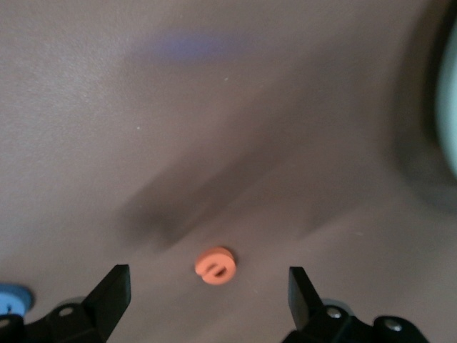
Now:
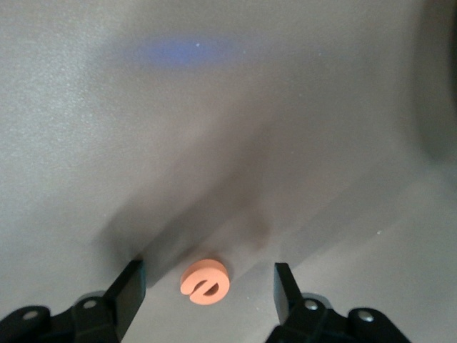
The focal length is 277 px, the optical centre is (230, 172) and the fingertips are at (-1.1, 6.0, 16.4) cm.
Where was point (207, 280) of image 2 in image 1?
[217, 264]
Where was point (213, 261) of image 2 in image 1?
[222, 248]
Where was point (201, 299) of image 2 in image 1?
[212, 280]
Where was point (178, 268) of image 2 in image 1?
[193, 252]
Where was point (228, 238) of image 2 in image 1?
[235, 230]
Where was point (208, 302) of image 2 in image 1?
[217, 283]
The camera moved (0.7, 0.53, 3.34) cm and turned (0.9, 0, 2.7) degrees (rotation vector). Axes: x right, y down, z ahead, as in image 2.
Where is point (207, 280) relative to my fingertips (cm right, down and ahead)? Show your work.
Match in image 1: (217, 264)
Lens distortion: small
With the camera's turn undone = (217, 264) rotated by (-0.9, 0, -2.7) degrees = (221, 269)
Parallax in x = 221 - 207 = 14 px
Pixels from centre = 221 - 230 = -9 px
Depth = (focal length × move right - pixels from centre × move ahead) / parallax = (277 × 0.7 - (-9) × 3.34) / 14 = (193.9 - (-30.06)) / 14 = 223.96 / 14 = 16.0 cm
Right of the camera = (x - centre x) × depth / focal length = (207 - 230) × 16.0 / 277 = -1.3 cm
Down from the camera = (y - centre y) × depth / focal length = (280 - 172) × 16.0 / 277 = 6.2 cm
Offset = (right, down, depth) - fingertips = (-1.3, 6.2, 16.0) - (-1.1, 6.0, 16.4) = (-0.2, 0.2, -0.4) cm
If I closed now, would that point be between the fingertips? yes
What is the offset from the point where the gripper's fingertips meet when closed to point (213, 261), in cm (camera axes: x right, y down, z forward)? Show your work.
Match in image 1: (222, 248)
Lens distortion: small
With the camera's turn undone = (222, 248) rotated by (-0.9, 0, -2.7) degrees = (226, 253)
Parallax in x = 226 - 213 = 13 px
Pixels from centre = 226 - 230 = -4 px
Depth = (focal length × move right - pixels from centre × move ahead) / parallax = (277 × 0.7 - (-4) × 3.34) / 13 = (193.9 - (-13.36)) / 13 = 207.26 / 13 = 15.9 cm
Right of the camera = (x - centre x) × depth / focal length = (213 - 230) × 15.9 / 277 = -1.0 cm
Down from the camera = (y - centre y) × depth / focal length = (261 - 172) × 15.9 / 277 = 5.1 cm
Offset = (right, down, depth) - fingertips = (-1.0, 5.1, 15.9) - (-1.1, 6.0, 16.4) = (0.1, -0.9, -0.5) cm
If I closed now, would that point be between the fingertips? yes
